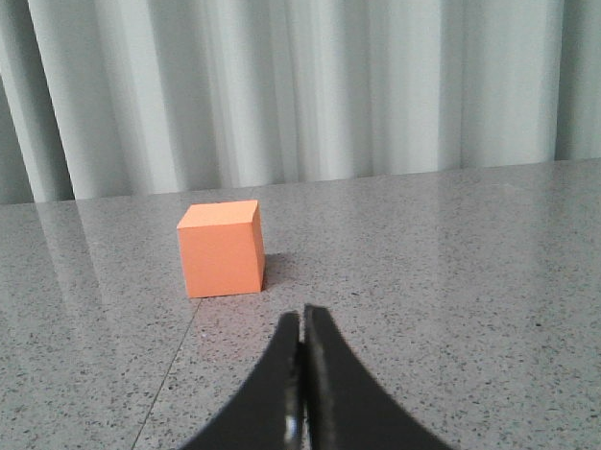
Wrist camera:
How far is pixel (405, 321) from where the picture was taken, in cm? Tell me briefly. From where the picture was taken, pixel (405, 321) is about 32.6 centimeters away.
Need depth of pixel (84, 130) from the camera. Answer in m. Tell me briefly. The camera sees pixel (84, 130) at a depth of 0.699 meters.
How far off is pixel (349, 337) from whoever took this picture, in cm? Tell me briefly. Pixel (349, 337) has a depth from the camera of 31.4 centimeters.
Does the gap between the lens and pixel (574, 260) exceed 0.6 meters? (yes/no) no
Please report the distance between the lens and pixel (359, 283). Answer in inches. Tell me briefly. From the viewpoint of this photo, pixel (359, 283) is 15.1 inches away.
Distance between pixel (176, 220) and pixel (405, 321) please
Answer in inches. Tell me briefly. From pixel (176, 220) to pixel (405, 321) it is 13.9 inches.
